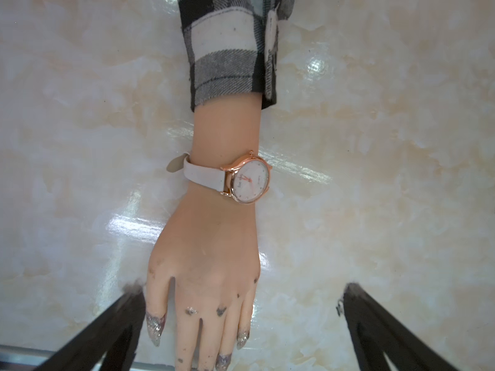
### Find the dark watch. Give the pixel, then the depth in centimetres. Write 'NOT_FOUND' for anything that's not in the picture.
NOT_FOUND

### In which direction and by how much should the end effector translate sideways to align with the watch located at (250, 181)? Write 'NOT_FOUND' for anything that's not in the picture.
Estimate: 0.6 cm to the right.

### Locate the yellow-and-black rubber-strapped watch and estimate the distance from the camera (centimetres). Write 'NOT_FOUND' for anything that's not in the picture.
NOT_FOUND

